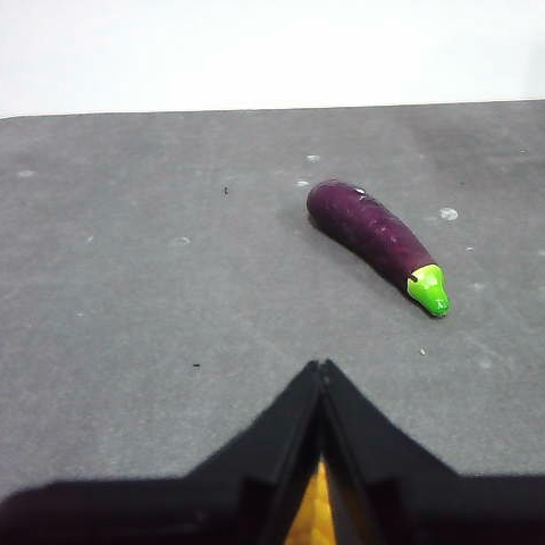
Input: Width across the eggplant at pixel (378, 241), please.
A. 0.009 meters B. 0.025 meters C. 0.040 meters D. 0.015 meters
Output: C
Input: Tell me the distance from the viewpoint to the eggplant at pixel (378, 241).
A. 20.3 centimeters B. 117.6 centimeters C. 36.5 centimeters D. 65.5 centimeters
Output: C
